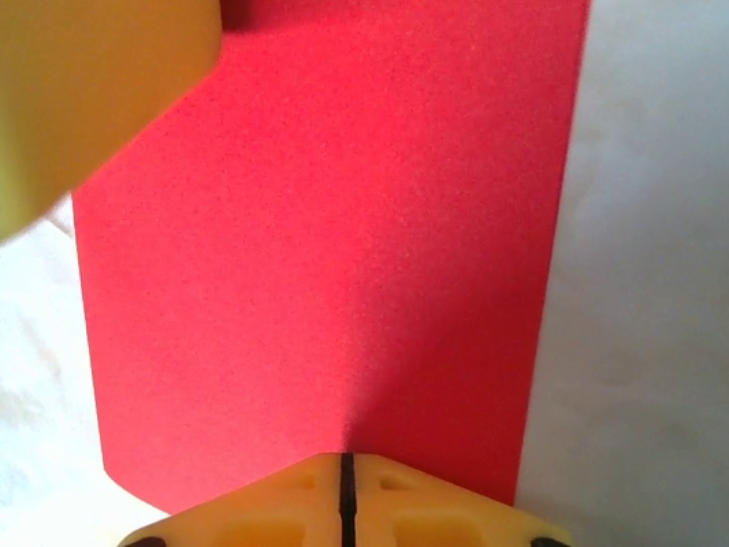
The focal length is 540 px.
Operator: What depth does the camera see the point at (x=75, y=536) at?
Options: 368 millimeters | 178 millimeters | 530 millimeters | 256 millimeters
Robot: 178 millimeters
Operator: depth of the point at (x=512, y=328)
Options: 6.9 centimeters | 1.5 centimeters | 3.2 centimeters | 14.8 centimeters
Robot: 6.9 centimeters
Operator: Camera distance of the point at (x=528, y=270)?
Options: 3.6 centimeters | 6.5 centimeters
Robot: 6.5 centimeters
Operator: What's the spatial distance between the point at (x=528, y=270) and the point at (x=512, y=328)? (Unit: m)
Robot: 0.008 meters
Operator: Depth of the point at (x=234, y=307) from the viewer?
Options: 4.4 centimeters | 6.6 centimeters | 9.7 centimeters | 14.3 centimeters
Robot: 9.7 centimeters
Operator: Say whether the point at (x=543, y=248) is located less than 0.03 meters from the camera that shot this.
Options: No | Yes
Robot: No
